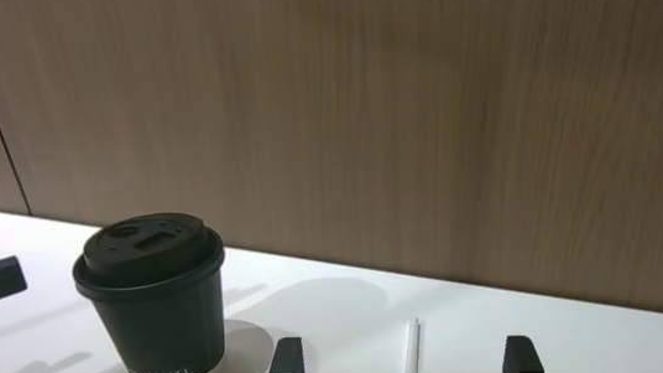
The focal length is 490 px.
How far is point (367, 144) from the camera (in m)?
0.418
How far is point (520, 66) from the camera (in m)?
0.352
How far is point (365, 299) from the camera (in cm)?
42.9
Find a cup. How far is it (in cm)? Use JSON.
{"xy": [146, 269], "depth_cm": 27.4}
